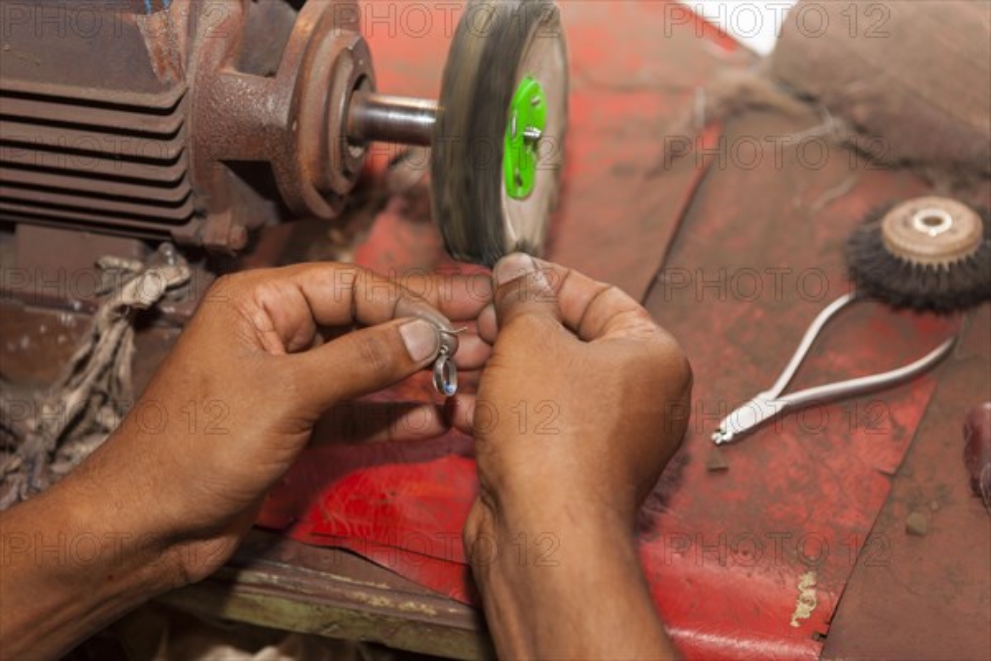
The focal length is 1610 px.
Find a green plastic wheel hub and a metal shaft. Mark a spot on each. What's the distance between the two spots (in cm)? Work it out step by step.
Green plastic wheel hub: at (524, 137), depth ≈ 80.9 cm
Metal shaft: at (390, 119), depth ≈ 80.0 cm
Gap in the image plane ≈ 6.7 cm
Depth gap = 80.9 - 80.0 = 0.9 cm
Total distance = √(gap in the image plane² + depth gap²) = √(6.7² + 0.9²) = 6.8 cm
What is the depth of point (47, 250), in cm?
83.5
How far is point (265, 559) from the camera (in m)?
0.769
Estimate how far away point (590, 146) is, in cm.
98.2
